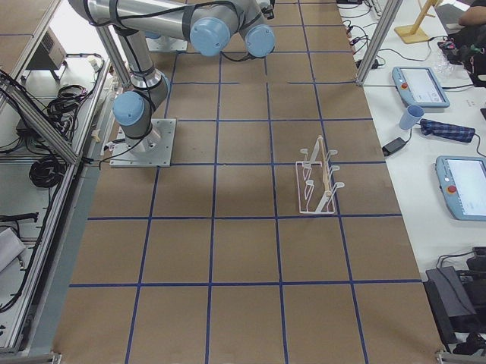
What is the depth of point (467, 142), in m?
1.311
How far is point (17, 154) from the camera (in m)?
1.982
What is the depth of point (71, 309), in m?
0.907
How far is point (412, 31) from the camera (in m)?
1.715
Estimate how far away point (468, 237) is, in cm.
109.2
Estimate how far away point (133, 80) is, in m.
1.063
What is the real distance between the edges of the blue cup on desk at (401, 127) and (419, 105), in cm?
12.5
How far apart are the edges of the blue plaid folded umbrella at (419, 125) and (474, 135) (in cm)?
23.8
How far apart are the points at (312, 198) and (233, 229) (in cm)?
33.3
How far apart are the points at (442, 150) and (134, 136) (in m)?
1.368
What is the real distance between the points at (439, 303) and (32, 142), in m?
2.526
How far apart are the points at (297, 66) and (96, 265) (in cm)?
130.3
